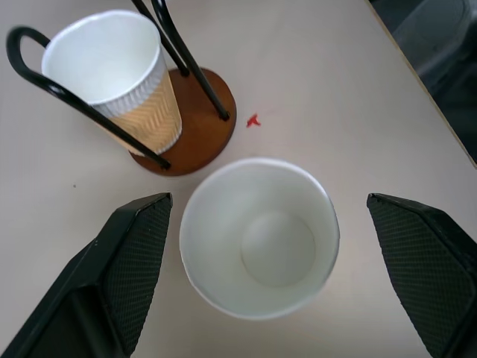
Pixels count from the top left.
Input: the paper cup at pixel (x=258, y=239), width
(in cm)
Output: 7.4
